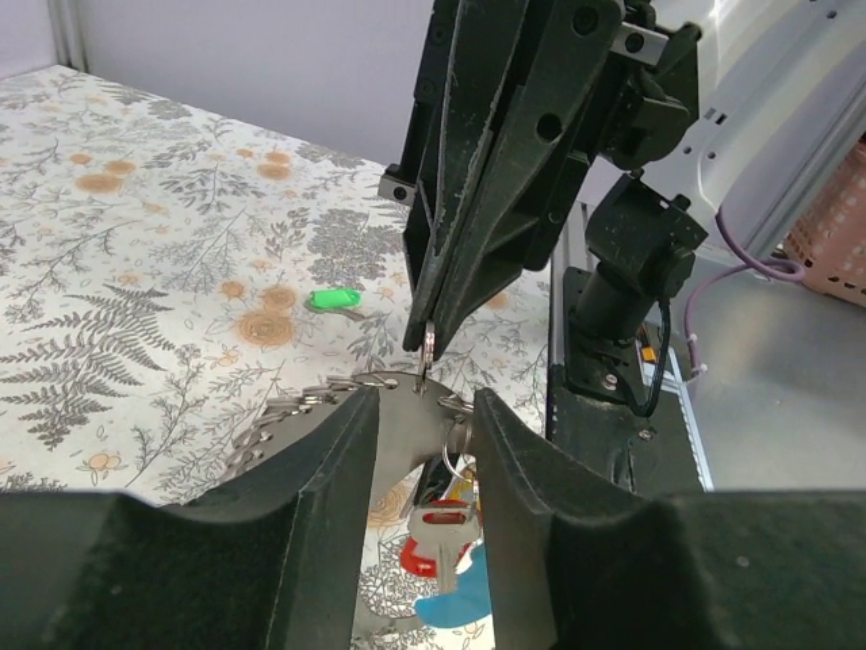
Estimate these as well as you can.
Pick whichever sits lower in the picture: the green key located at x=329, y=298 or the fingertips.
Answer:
In the picture, the fingertips appear lower than the green key located at x=329, y=298.
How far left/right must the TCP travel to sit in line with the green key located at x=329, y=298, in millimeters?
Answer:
Approximately 88 millimeters left.
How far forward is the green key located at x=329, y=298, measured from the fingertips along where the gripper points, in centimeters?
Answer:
Looks like 23.4 centimeters.
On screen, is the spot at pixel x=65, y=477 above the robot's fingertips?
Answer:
No.
